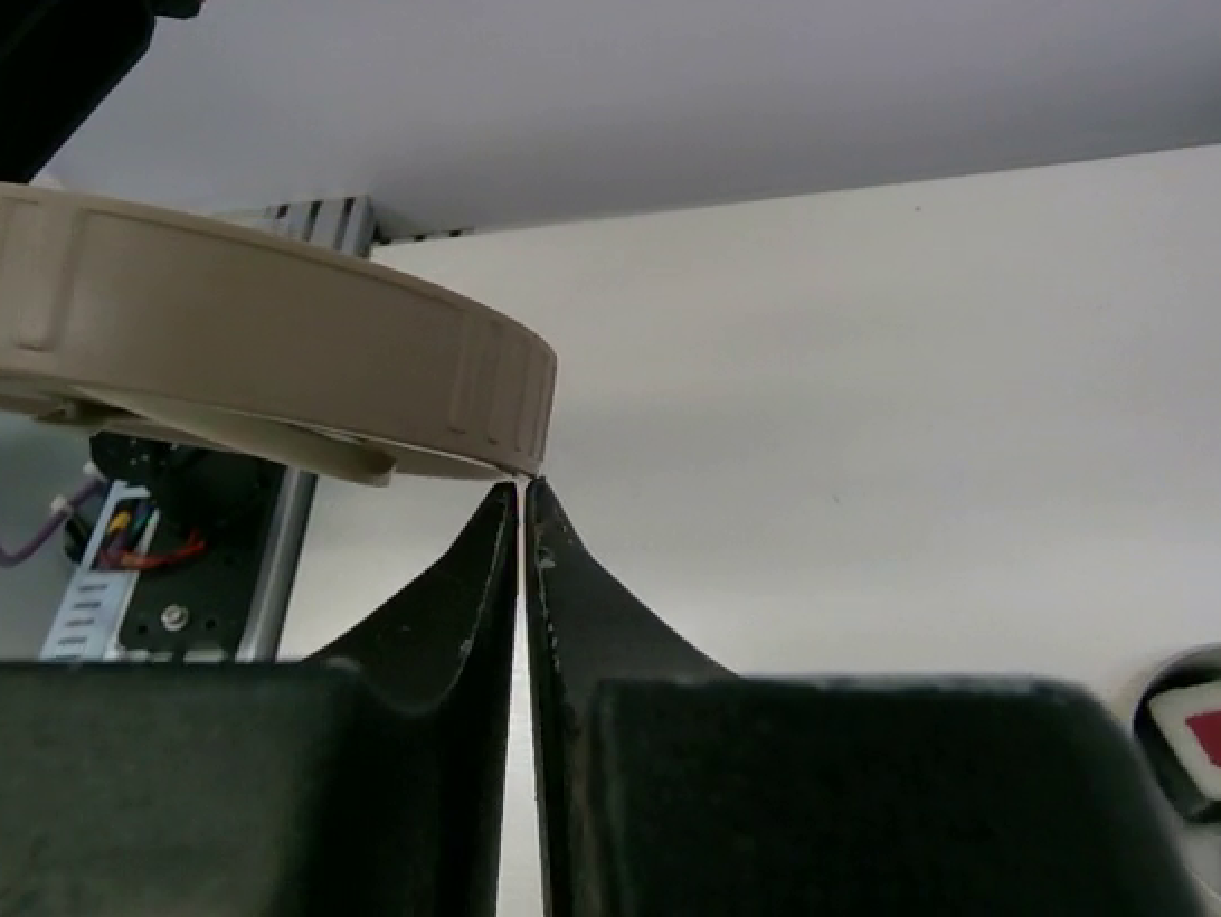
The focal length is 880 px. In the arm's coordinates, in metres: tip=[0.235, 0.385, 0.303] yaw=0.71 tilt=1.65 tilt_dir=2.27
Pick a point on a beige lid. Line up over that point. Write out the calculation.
Beige lid: at (59, 307)
Going straight down, the gripper lands at: (516, 506)
Gap right in the image ~ -0.040 m
Gap up in the image ~ -0.019 m (measured in the arm's xy plane; from this camera angle, the point appears above the landing spot)
Image right, in the arm's axes = (cos(yaw), sin(yaw)) = (cos(0.71), sin(0.71)) = (0.758, 0.652)
Image up, in the arm's axes = (-sin(yaw), cos(yaw)) = (-0.652, 0.758)
Move = gap right * image right + gap up * image up = -0.040 * (0.758, 0.652) + (-0.019) * (-0.652, 0.758) = (-0.018, -0.040) m
Target = tip + move = (0.235, 0.385) + (-0.018, -0.040) = (0.217, 0.345) m
Distance to move = sqrt((-0.018)**2 + (-0.040)**2) = 0.044 m
Already lined up (within 0.02 m)? 0.044 >= 0.02, so no
